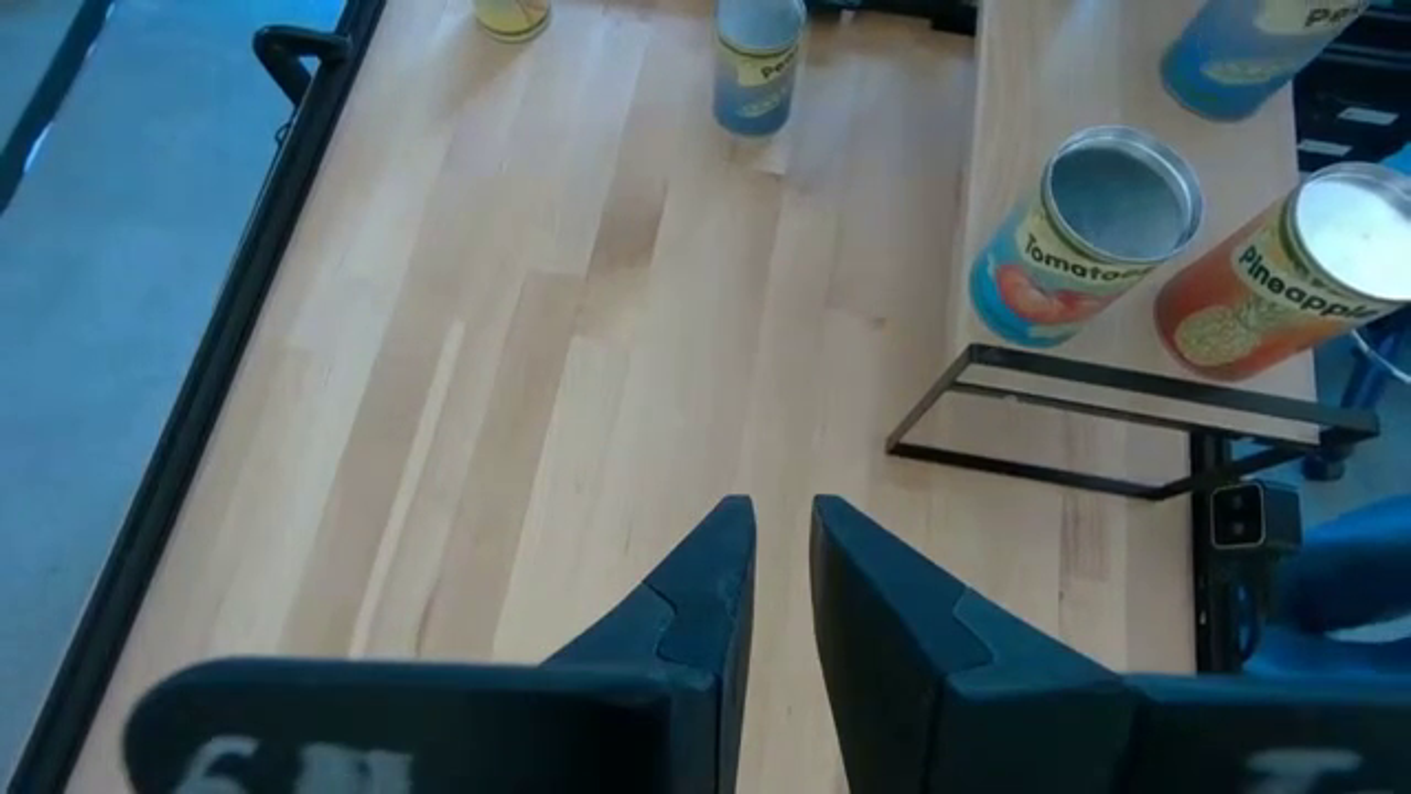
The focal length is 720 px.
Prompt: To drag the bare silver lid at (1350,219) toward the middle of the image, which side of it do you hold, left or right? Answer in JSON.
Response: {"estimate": "left"}

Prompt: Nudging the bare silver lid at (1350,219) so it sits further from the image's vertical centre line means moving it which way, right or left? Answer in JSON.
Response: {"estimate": "right"}

